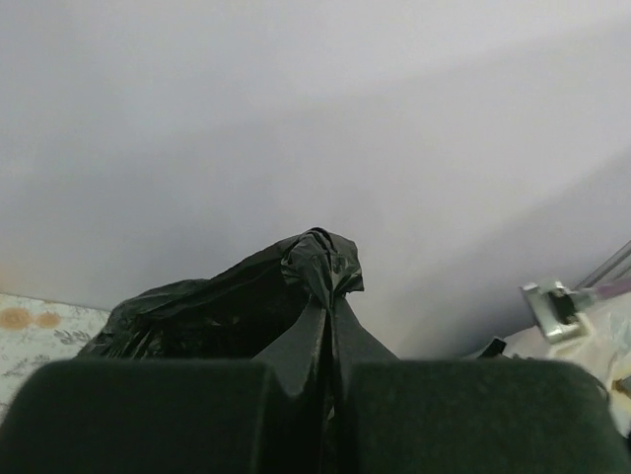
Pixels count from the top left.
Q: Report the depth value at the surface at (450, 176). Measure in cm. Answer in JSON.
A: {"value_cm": 58.2}
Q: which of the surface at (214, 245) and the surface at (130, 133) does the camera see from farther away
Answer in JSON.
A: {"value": "surface at (214, 245)"}
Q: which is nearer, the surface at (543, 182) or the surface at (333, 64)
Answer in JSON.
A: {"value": "surface at (333, 64)"}
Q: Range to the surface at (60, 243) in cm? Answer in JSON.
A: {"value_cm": 58.1}
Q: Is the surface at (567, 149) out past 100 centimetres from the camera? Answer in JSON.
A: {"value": false}
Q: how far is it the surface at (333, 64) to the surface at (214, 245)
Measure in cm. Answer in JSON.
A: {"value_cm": 30.0}
